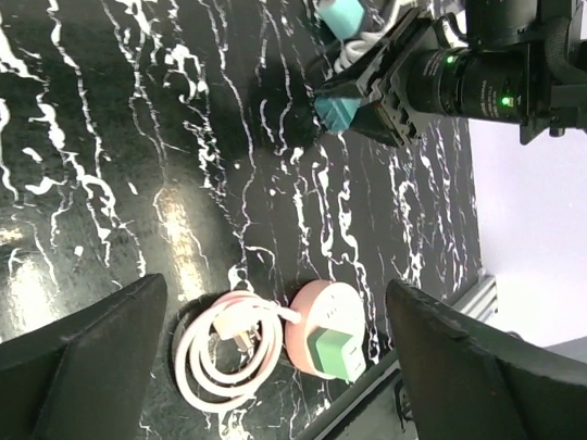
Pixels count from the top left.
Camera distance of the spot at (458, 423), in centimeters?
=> 9.0cm
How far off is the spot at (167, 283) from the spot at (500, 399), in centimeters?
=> 29.3cm
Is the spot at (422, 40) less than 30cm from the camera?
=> no
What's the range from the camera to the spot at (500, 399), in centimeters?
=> 7.3cm
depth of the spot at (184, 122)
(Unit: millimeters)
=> 344mm
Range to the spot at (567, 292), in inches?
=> 31.0in
